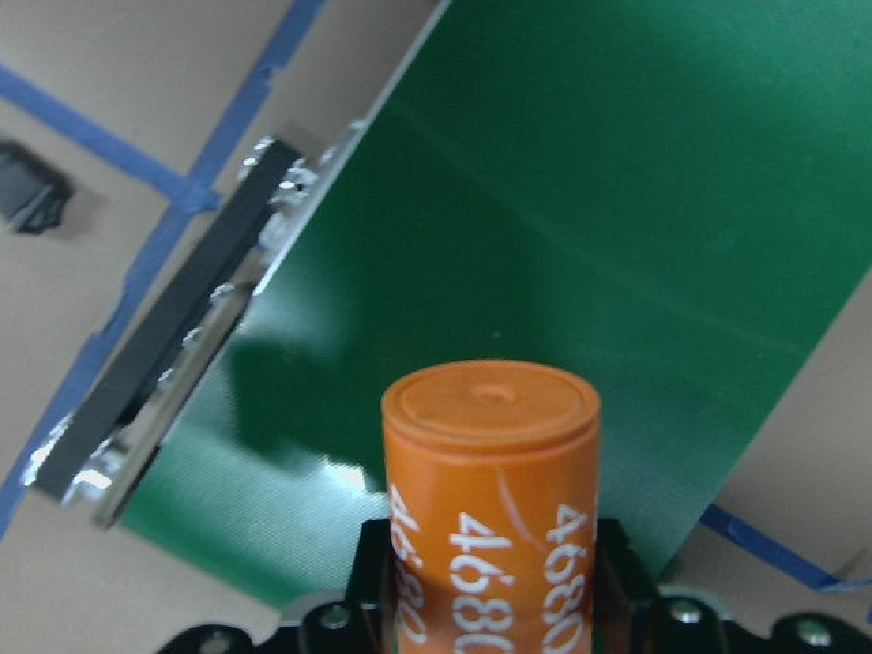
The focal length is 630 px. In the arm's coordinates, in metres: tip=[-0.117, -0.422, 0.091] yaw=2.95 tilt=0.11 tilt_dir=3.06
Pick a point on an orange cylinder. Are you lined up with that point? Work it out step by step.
Orange cylinder: at (492, 442)
Spot straight below the gripper: (488, 556)
Error right in the picture ≈ -0.005 m
Error up in the picture ≈ 0.041 m
Picture right, in the arm's axes = (cos(yaw), sin(yaw)) = (cos(2.95), sin(2.95)) = (-0.982, 0.190)
Picture up, in the arm's axes = (-sin(yaw), cos(yaw)) = (-0.190, -0.982)
Move = error right · picture right + error up · picture up = -0.005 · (-0.982, 0.190) + 0.041 · (-0.190, -0.982) = (-0.003, -0.041) m
Goal = tip + move = (-0.117, -0.422) + (-0.003, -0.041) = (-0.120, -0.463) m
Length of the move = √((-0.003)² + (-0.041)²) = 0.041 m
Lined up (within 0.02 m)? 0.041 ≥ 0.02, so no
